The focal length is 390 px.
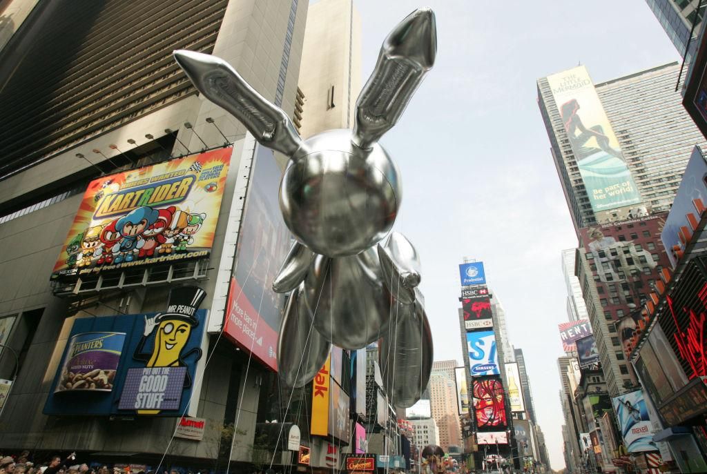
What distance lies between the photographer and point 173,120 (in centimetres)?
2652

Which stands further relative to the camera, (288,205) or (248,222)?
(248,222)

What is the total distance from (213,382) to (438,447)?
11.3 meters

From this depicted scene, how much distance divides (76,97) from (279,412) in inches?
1460

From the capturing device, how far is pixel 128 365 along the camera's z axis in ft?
48.9

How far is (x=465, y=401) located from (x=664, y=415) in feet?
215

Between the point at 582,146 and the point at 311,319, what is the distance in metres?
90.6

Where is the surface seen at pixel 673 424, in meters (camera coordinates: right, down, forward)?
(12.86, 7.55, 15.59)

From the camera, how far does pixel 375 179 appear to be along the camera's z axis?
2684 millimetres

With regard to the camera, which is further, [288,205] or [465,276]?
[465,276]

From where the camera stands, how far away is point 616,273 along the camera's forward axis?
59.8 meters

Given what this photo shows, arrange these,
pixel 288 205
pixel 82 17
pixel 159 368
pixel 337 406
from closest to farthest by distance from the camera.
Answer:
1. pixel 288 205
2. pixel 159 368
3. pixel 337 406
4. pixel 82 17

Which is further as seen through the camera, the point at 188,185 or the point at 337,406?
the point at 337,406

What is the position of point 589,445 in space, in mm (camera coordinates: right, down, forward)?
(45852, 40549, 75438)

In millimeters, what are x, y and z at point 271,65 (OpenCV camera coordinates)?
(-6245, -13122, 29609)

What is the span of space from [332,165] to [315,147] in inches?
10.1

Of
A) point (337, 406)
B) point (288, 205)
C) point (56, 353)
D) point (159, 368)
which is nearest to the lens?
point (288, 205)

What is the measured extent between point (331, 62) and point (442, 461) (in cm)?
5419

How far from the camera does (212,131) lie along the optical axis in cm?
2338

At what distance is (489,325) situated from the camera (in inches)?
2126

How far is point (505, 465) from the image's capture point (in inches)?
1724

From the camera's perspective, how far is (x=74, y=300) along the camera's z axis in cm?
1866

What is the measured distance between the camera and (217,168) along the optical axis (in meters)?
19.1
